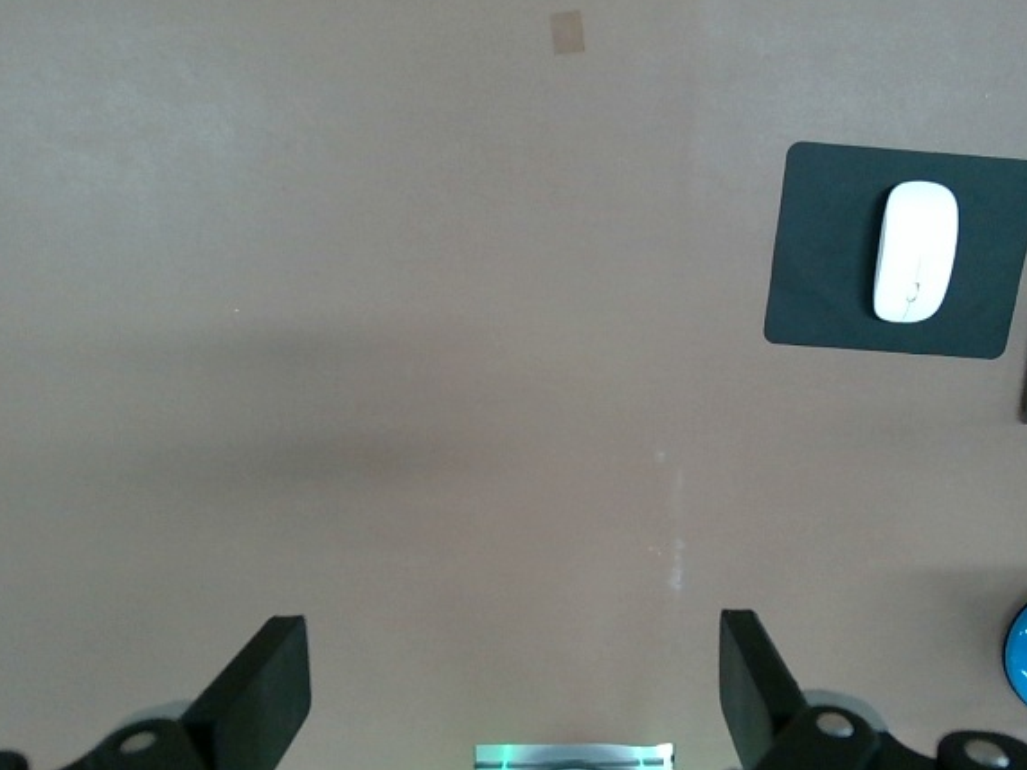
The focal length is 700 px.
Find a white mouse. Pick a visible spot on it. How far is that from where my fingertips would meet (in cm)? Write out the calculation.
Where the fingertips would meet: at (517, 625), depth ≈ 16.4 cm
White mouse: at (921, 214), depth ≈ 54.0 cm
Forward = object depth - fingertip depth = 54.0 - 16.4 = 37.6 cm
Right of the fingertips ≈ 29.1 cm
Down from the fingertips ≈ -17.7 cm
Distance = √(forward² + right² + down²) = √(37.6² + 29.1² + (-17.7)²) = 50.7 cm
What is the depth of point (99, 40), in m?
0.53
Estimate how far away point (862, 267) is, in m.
0.57
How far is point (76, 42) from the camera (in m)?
0.53
